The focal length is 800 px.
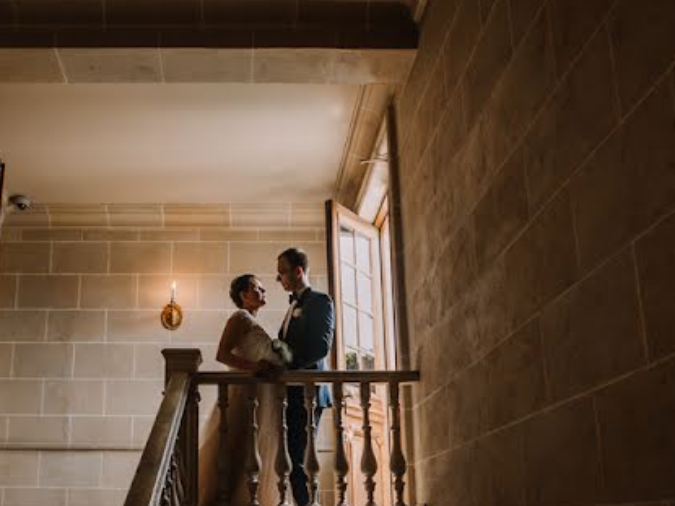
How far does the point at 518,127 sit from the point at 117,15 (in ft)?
8.64

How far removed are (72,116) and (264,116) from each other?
4.18 ft

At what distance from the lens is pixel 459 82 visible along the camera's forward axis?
3.38 m

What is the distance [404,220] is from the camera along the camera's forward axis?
444 cm

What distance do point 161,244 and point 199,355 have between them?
125 inches

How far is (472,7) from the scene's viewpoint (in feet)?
10.7

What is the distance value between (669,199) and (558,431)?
0.78 metres

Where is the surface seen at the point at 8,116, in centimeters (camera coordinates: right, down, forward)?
(-218, -89, 532)

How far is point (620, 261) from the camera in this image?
1.87 m

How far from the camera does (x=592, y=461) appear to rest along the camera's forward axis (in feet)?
6.46

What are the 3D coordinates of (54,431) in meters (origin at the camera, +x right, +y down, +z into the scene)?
(-2.22, 1.41, 6.06)

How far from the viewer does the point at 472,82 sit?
10.4 ft

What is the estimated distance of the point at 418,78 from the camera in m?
4.26

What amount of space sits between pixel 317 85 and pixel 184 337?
7.91ft

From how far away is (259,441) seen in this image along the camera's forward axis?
12.4 ft

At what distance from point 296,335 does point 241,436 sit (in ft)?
1.97

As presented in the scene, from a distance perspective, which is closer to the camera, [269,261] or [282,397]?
[282,397]

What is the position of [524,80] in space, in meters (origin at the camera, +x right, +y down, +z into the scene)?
(0.58, -0.52, 2.55)

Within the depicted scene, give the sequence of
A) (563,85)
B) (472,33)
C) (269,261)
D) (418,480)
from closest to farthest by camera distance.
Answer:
(563,85), (472,33), (418,480), (269,261)

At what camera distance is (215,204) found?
6.71 m

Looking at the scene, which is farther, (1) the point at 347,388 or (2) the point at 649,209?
(1) the point at 347,388

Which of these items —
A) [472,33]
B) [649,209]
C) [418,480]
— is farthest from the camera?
[418,480]
